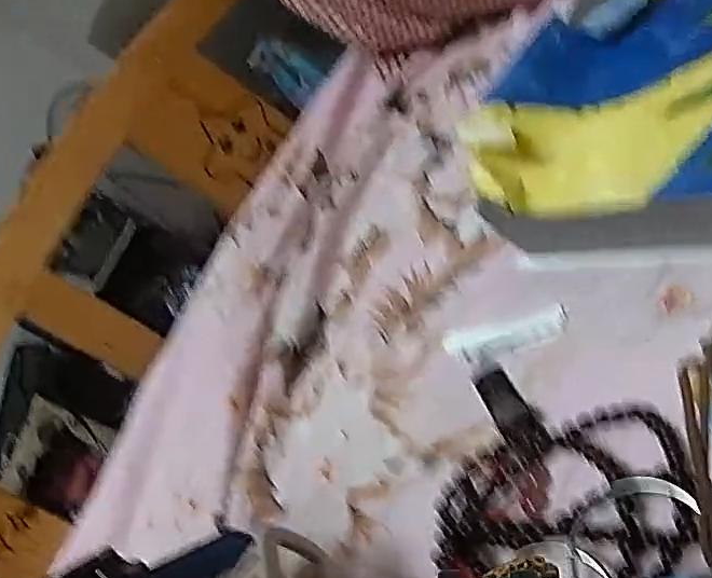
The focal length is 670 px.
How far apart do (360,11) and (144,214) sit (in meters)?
1.685

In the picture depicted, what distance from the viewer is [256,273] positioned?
49.3 centimetres

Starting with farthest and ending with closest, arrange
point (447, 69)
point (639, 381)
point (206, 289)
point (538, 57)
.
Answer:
point (206, 289)
point (447, 69)
point (538, 57)
point (639, 381)

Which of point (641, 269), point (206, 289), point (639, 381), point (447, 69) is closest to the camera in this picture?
point (639, 381)

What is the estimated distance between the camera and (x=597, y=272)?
238 millimetres

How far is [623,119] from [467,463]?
0.169 m

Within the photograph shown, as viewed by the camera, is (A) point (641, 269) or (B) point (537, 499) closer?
(B) point (537, 499)

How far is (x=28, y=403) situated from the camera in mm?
1707

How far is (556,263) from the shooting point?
26.2 cm

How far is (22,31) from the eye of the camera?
199.4 cm

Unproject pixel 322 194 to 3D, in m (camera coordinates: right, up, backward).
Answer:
(-0.027, 0.072, -0.506)

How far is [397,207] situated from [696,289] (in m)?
0.238

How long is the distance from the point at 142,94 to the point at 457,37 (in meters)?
0.290

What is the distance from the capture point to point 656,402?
0.594 feet

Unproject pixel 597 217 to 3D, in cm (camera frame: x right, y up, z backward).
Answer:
(8.0, 2.6, -21.5)

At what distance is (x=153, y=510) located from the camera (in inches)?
18.11

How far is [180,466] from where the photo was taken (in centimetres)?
46.0

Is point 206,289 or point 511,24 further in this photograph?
point 206,289

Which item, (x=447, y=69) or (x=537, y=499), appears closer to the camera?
(x=537, y=499)

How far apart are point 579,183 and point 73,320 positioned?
0.439 m

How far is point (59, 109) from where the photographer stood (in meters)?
2.031

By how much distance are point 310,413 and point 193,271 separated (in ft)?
6.092

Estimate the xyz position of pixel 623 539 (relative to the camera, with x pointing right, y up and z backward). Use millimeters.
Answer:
(73, -68, -162)
